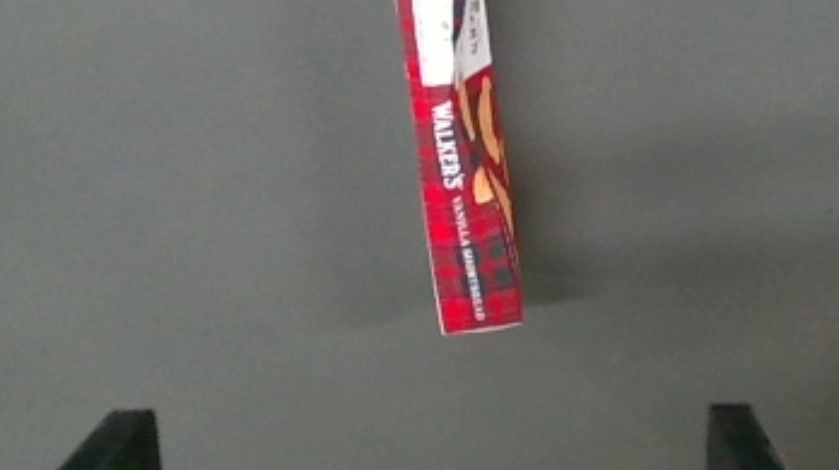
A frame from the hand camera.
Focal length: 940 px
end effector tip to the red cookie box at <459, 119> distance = 282 mm
